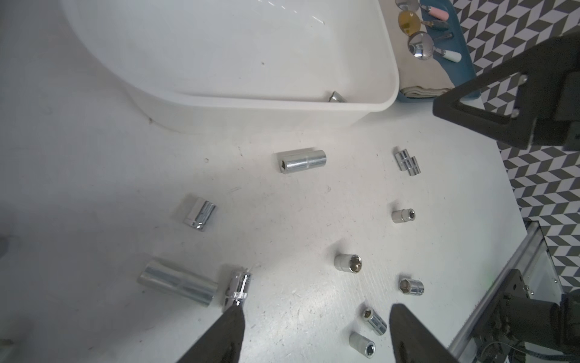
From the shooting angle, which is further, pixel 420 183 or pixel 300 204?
pixel 420 183

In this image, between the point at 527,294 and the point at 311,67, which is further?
the point at 527,294

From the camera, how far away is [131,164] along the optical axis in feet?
0.485

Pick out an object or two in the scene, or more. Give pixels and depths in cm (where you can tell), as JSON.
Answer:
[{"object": "boxed socket", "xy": [336, 97]}, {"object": "short socket", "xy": [237, 288], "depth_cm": 15.2}, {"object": "long socket", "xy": [177, 285], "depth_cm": 13.5}]

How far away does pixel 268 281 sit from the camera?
17.7cm

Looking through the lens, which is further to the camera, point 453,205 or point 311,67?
point 453,205

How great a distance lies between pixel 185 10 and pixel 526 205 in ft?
2.390

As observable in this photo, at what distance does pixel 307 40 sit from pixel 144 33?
17.4 cm

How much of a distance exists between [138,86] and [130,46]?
0.099m

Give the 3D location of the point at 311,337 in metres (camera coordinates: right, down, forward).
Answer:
(0.008, 0.126, 0.185)

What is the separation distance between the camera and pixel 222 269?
0.161m

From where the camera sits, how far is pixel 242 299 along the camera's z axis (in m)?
0.153

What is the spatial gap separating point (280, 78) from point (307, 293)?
0.214 m

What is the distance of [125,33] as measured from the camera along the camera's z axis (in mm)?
161

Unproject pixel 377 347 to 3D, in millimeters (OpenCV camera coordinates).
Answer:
(79, 155, 215)

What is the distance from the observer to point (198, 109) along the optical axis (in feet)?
0.390

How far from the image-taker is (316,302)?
194 mm

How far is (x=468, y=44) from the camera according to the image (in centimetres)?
49.9
